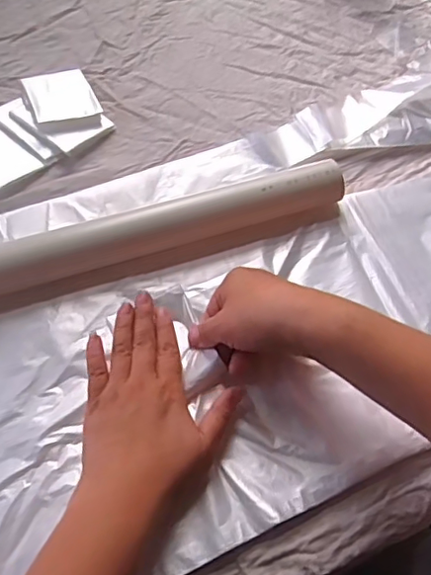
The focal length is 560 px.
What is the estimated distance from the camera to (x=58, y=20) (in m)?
0.62

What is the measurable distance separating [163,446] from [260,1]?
538 millimetres

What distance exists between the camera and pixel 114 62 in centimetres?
59.2

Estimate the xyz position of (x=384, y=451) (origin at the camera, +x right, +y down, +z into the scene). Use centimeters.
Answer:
(12.0, 11.5, 40.4)

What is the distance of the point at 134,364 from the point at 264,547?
148 millimetres

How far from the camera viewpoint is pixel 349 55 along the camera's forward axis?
0.60m

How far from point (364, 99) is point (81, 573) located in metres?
0.47

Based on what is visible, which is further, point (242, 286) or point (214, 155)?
point (214, 155)

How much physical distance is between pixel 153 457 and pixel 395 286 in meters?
0.24

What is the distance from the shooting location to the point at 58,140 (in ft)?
1.72

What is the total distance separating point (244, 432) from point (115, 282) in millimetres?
160

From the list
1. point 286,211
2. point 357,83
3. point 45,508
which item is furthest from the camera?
point 357,83

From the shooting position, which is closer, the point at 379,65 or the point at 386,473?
the point at 386,473

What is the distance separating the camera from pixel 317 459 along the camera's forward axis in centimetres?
40.4

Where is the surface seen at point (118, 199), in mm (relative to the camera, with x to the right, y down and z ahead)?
(-87, -80, 495)

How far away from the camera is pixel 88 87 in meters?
0.56

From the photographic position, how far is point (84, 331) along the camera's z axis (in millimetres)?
436

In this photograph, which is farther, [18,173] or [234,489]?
[18,173]

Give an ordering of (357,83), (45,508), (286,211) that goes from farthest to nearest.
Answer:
(357,83) → (286,211) → (45,508)

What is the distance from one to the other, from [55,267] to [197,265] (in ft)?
0.38

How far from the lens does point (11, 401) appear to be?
41.7 centimetres

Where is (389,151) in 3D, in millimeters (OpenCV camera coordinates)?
(173, -134, 530)

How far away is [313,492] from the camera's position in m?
0.39
